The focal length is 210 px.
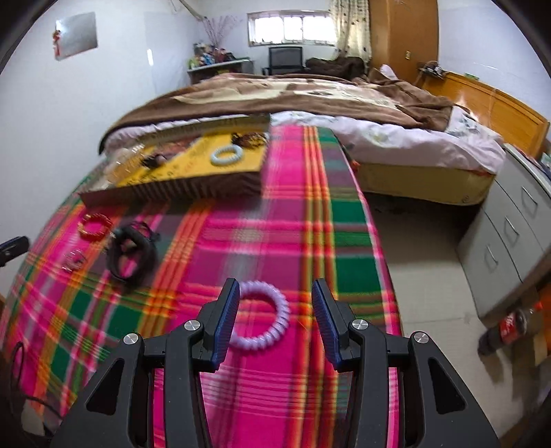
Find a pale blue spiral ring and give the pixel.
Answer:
[226,154]

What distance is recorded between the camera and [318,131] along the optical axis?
38.3 centimetres

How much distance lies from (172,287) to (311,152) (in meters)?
0.273

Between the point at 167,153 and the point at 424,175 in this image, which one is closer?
the point at 167,153

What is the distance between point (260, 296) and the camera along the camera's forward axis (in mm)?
156

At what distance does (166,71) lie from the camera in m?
1.564

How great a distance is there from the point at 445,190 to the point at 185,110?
111.3 centimetres

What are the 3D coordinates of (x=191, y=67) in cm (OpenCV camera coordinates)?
(-102.5, -203.0, 189.7)

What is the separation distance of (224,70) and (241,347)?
9.449ft

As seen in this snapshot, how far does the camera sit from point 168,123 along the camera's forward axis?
668 millimetres

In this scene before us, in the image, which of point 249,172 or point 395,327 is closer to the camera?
point 395,327

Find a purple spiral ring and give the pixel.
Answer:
(262, 321)

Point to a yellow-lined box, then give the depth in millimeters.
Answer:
(179, 187), 233 millimeters

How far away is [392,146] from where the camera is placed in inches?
21.81

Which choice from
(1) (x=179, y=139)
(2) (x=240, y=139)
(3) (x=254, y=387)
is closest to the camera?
(3) (x=254, y=387)

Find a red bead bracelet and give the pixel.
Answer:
[95,225]

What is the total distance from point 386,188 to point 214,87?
107.4 cm

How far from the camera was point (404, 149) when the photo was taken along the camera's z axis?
0.550 metres

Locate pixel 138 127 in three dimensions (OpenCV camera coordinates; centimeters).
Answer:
(-55.6, -42.6, 66.4)

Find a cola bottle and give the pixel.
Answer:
(510,331)

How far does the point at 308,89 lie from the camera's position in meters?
1.062

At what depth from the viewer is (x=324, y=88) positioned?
1.082 meters
